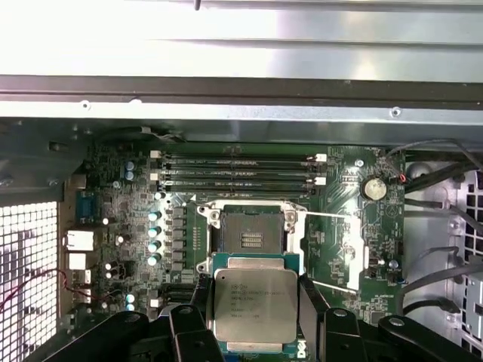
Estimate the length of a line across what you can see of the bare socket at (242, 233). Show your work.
True size: about 5.9 cm
Edge pixels: (219, 233), (283, 233)
Size in the image = 283 - 219 = 64 px
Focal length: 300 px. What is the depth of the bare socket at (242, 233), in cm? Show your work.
Depth = focal length * true size / size in the image = 300 * 5.9 / 64 = 27.7 cm
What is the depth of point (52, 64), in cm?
30.2
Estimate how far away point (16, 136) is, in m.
0.165
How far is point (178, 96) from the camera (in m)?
0.132
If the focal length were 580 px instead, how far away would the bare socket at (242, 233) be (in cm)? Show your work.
Depth = focal length * true size / size in the image = 580 * 5.9 / 64 = 53.5 cm
